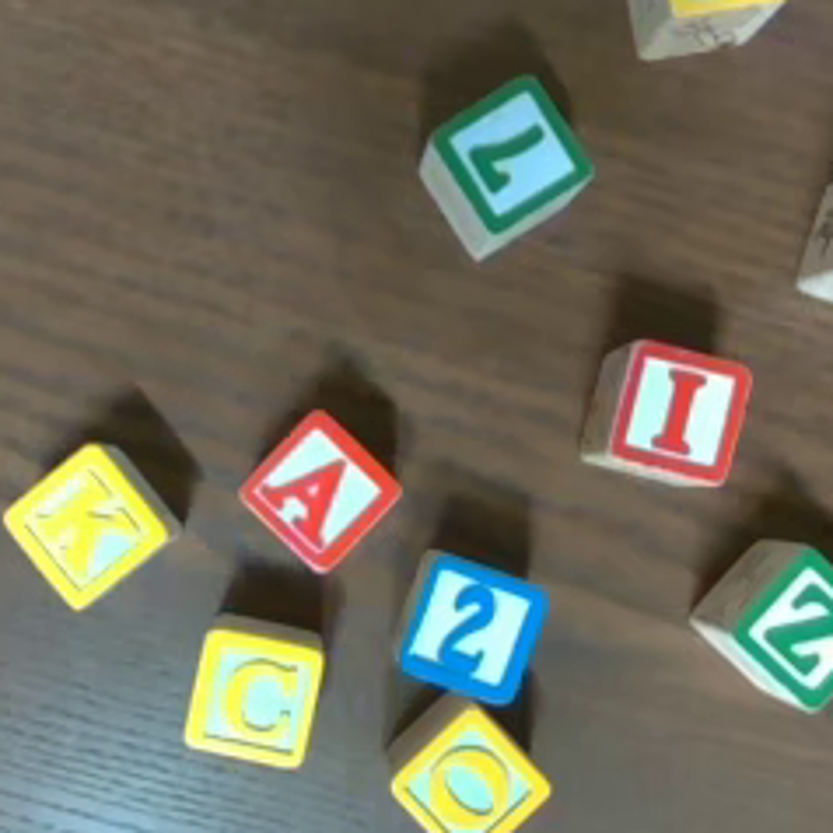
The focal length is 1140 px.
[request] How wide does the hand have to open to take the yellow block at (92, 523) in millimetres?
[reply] 33 millimetres
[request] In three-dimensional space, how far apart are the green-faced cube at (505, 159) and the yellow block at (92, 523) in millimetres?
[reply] 133 millimetres
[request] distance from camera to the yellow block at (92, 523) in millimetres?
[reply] 276 millimetres
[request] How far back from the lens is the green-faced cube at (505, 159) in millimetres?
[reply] 274 millimetres
